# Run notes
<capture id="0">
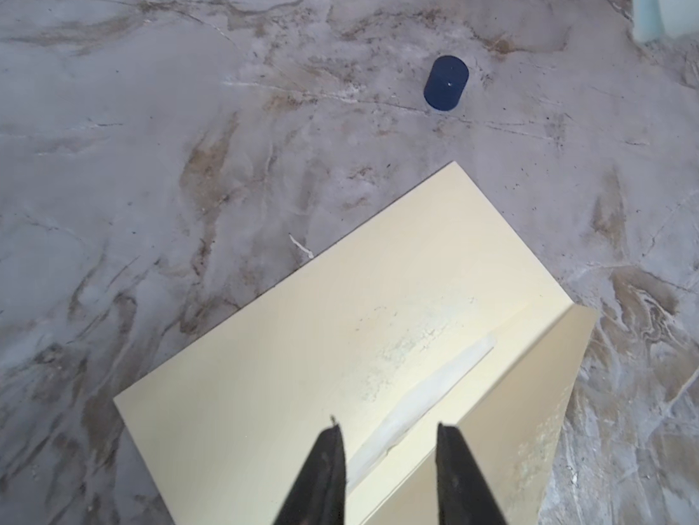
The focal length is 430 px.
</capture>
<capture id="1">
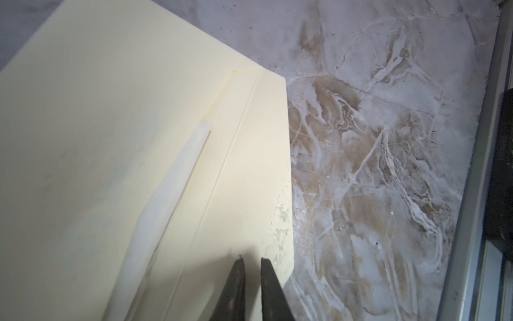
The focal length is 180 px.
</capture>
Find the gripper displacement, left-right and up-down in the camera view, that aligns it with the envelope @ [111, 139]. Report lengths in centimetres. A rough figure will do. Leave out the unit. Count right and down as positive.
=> (-7, -6)
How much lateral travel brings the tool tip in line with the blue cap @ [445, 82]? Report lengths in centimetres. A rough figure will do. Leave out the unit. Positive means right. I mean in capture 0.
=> 4
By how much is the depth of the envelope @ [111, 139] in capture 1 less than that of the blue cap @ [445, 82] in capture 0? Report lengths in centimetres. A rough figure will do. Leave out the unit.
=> 19
